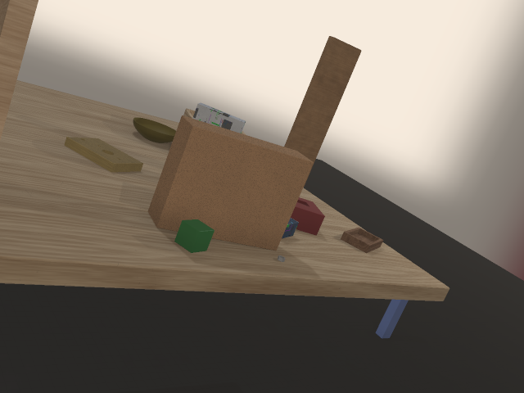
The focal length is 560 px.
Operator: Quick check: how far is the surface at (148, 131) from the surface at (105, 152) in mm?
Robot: about 227 mm
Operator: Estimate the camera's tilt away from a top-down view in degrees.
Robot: about 76°
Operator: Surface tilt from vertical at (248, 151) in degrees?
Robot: about 0°
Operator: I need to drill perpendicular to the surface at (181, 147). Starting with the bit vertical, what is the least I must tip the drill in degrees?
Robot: about 89°
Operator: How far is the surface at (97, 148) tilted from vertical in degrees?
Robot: about 89°
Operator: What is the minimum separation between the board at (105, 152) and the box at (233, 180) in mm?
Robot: about 144 mm
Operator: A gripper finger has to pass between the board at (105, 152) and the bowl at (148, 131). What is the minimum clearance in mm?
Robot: about 176 mm
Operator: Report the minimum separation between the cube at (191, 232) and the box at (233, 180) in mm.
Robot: about 19 mm
